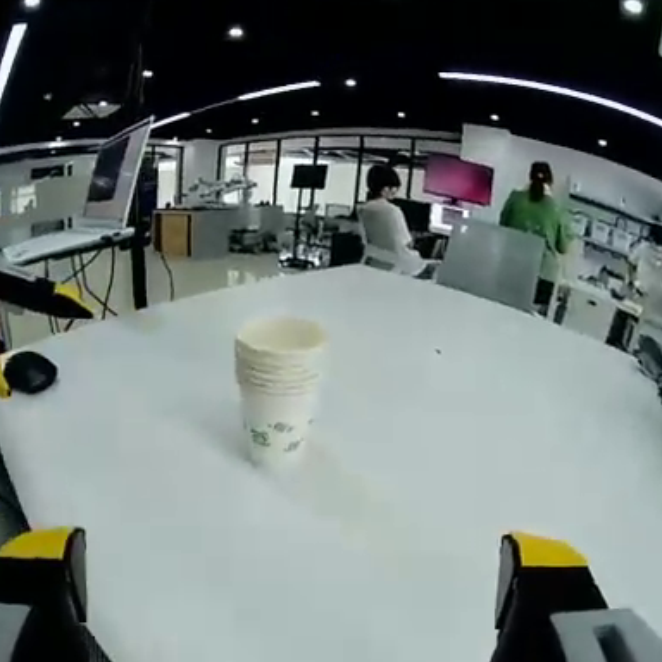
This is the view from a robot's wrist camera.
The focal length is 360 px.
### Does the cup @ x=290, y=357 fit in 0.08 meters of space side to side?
yes

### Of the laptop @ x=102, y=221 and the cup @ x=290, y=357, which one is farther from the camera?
the laptop

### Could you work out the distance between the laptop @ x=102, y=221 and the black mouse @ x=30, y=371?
0.47 meters

